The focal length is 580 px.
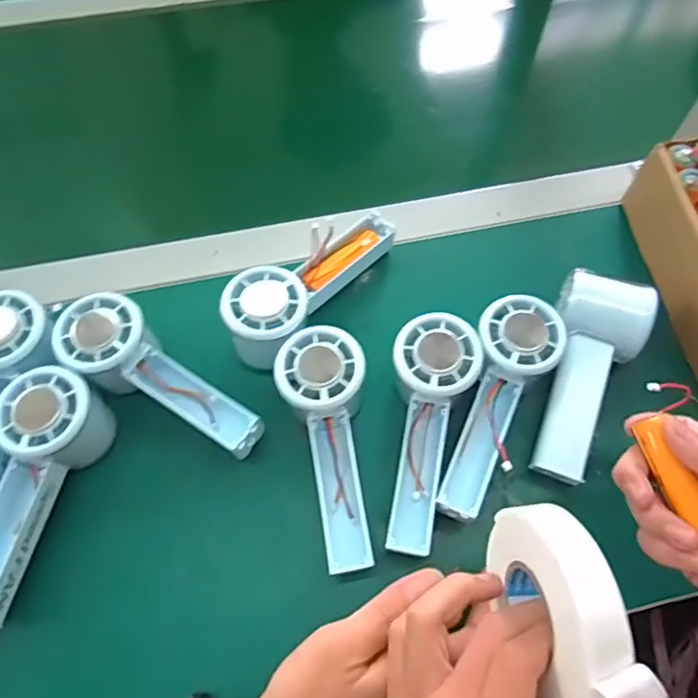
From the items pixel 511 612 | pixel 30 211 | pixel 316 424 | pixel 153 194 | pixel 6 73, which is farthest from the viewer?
pixel 153 194

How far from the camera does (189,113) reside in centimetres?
105.4

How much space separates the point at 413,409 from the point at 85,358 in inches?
8.66

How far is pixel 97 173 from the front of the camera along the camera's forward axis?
3.374 ft

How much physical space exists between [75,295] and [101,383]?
97 mm

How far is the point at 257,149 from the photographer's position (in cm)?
111.3

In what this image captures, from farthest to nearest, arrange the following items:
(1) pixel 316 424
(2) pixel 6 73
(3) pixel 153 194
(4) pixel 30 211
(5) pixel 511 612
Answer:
(3) pixel 153 194 > (4) pixel 30 211 > (2) pixel 6 73 > (1) pixel 316 424 > (5) pixel 511 612

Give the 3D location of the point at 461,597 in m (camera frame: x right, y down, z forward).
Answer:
(0.053, 0.115, 0.278)

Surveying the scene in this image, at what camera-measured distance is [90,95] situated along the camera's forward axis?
3.185 feet

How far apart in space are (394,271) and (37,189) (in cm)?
78.3

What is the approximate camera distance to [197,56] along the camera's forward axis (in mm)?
1010

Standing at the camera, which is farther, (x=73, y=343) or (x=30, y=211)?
(x=30, y=211)

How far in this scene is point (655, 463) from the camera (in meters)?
0.32

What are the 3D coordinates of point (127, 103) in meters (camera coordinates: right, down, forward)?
(-0.390, -0.435, 1.005)

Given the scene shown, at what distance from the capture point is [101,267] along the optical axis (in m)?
0.48

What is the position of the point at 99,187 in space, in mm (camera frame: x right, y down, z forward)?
(-449, -294, 1038)

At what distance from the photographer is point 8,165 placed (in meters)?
0.94

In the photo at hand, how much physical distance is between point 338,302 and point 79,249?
77.6 centimetres

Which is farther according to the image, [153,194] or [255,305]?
[153,194]

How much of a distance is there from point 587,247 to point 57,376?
42.1cm

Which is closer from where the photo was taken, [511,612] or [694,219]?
[511,612]

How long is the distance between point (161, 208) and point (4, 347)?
2.542 ft

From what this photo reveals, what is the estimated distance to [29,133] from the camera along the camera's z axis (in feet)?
3.10
